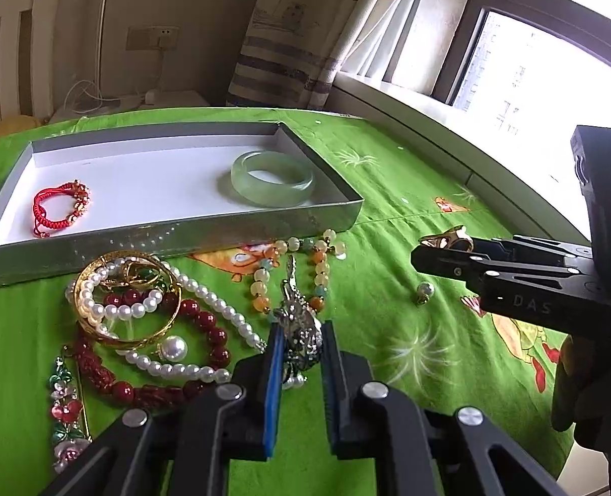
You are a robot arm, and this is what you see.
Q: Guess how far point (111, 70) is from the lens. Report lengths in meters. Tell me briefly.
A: Depth: 0.761m.
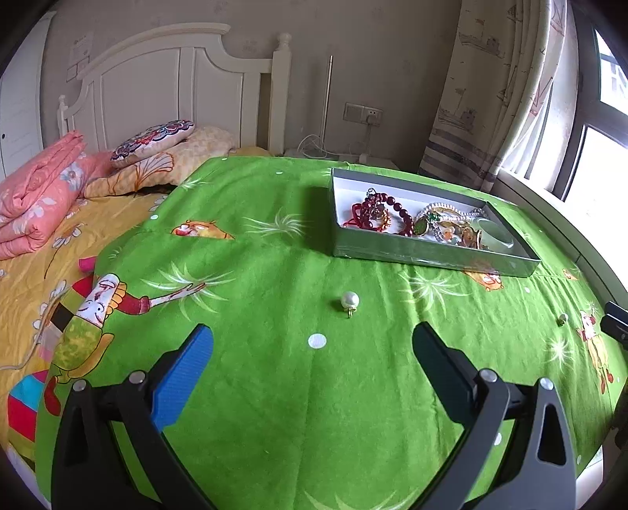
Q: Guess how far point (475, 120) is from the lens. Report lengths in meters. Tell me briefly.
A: Depth: 0.646m.
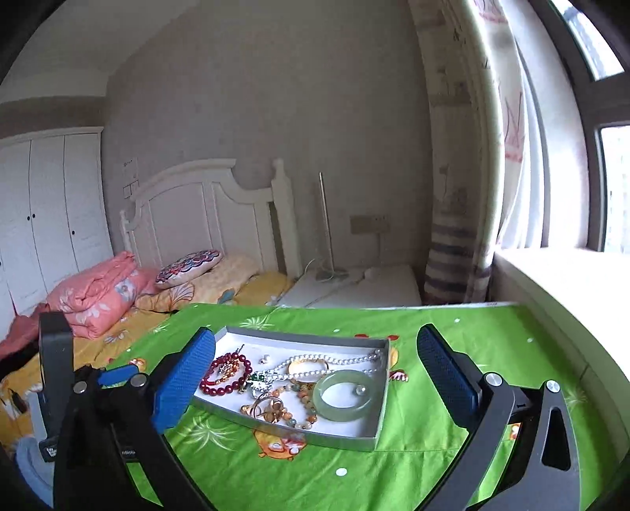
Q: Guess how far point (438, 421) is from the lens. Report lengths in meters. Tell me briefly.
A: Depth: 0.203m.
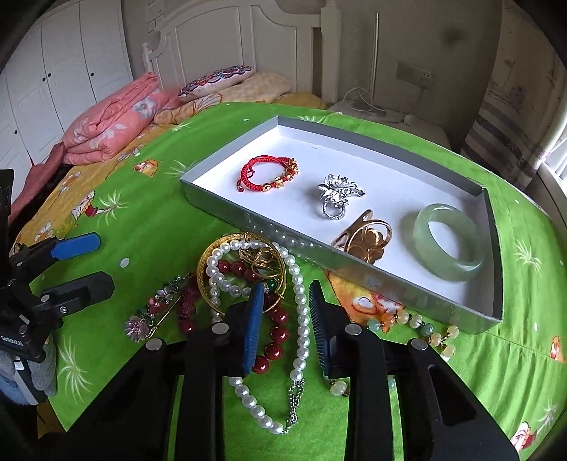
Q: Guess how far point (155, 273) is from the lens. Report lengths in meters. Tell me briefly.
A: Depth: 0.162m.
